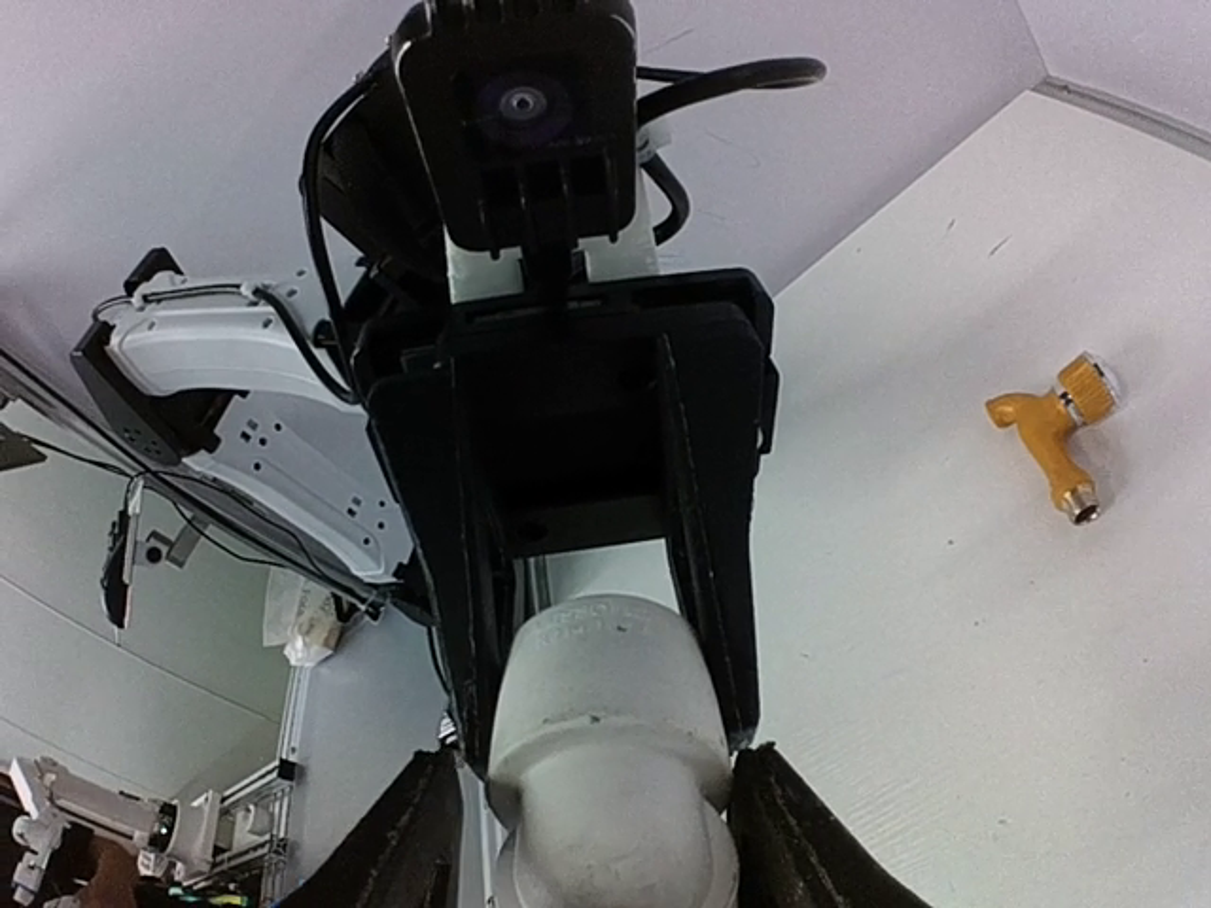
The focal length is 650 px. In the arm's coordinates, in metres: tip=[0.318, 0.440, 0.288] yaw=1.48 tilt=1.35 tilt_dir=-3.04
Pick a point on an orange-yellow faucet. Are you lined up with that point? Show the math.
Orange-yellow faucet: pixel (1083, 398)
Where the gripper would land if lowered vertically: (976, 868)
Error right in the image ≈ 0.159 m
Error up in the image ≈ 0.213 m
Image right, in the arm's axes = (cos(yaw), sin(yaw)) = (cos(1.48), sin(1.48)) = (0.091, 0.996)
Image up, in the arm's axes = (-sin(yaw), cos(yaw)) = (-0.996, 0.091)
Move = error right × image right + error up × image up = 0.159 × (0.091, 0.996) + 0.213 × (-0.996, 0.091) = (-0.198, 0.178) m
New position = tip + move = (0.318, 0.440) + (-0.198, 0.178) = (0.120, 0.618) m
Length of the move = √((-0.198)² + 0.178²) = 0.266 m
Lined up (within 0.02 m)? 0.266 ≥ 0.02, so no
